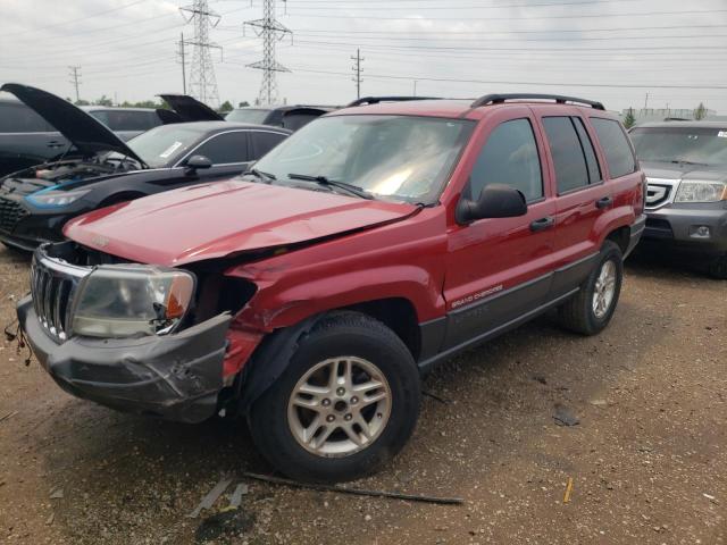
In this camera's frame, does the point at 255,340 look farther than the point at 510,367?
No

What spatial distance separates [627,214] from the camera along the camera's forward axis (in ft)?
15.9

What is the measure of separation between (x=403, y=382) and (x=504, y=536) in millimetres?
789

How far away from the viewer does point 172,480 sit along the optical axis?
9.02ft

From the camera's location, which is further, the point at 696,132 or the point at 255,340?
the point at 696,132

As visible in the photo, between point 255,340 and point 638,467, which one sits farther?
point 638,467

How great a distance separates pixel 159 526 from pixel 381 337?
1.23m

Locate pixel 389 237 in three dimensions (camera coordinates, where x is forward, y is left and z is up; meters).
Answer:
(2.74, -0.12, 0.16)

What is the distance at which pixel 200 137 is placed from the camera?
6.73 meters

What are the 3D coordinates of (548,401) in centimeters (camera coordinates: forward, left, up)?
(373, -118, -82)

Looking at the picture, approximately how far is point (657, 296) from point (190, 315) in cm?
538

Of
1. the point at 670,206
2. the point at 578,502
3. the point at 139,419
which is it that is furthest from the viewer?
the point at 670,206

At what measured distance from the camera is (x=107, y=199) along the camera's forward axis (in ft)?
18.9

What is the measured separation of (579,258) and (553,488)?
1.94m

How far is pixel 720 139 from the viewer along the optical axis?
754 centimetres

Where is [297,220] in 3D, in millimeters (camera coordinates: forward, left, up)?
(2668, 303, 235)

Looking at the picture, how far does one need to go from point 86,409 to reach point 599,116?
432 centimetres

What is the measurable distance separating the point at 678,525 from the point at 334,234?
1997mm

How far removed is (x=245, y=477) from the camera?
2.78m

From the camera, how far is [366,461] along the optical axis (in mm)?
2773

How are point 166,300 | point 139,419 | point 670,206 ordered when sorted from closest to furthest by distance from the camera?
point 166,300 → point 139,419 → point 670,206

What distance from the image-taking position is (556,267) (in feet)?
13.0

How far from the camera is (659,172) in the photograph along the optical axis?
7211mm
